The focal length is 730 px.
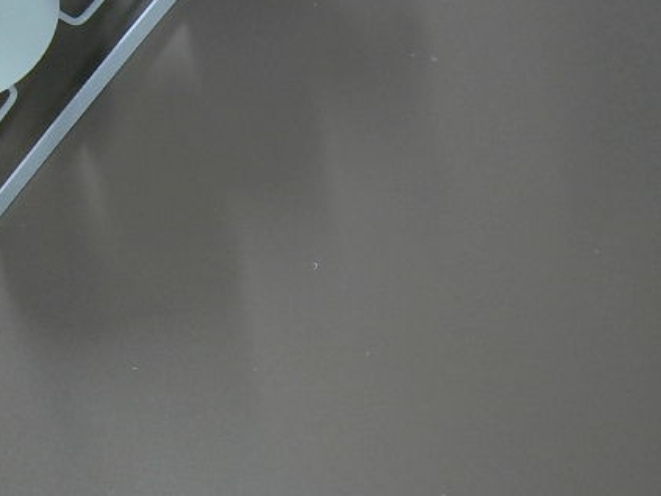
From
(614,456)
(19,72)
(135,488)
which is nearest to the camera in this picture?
(19,72)

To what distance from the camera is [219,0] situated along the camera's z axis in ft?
1.22

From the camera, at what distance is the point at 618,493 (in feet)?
1.11

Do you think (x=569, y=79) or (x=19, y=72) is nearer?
(x=19, y=72)

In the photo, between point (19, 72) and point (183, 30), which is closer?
point (19, 72)

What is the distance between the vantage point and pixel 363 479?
0.35 meters

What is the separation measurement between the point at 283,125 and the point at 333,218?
53 mm

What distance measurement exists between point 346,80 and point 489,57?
7.0 cm

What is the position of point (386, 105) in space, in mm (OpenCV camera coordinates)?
(27, -69, 361)

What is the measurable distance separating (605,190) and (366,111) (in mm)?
119

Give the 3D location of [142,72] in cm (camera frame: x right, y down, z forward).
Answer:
(-9.6, -8.9, 37.6)

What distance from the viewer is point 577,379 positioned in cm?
34.3

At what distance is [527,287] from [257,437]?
0.496ft

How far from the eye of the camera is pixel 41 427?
37.1 centimetres

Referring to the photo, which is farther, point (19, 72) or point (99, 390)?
point (99, 390)

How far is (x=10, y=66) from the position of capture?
0.928ft

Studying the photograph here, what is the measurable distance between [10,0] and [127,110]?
0.353 ft

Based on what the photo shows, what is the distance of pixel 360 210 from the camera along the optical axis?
35.9 centimetres

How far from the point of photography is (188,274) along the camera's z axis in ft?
1.20

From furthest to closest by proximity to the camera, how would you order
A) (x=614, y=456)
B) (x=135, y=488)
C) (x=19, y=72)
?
(x=135, y=488), (x=614, y=456), (x=19, y=72)

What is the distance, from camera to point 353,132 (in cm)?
36.2

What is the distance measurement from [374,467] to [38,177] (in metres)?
0.23

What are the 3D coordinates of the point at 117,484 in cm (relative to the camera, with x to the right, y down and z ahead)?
(-10.9, 12.1, 36.5)
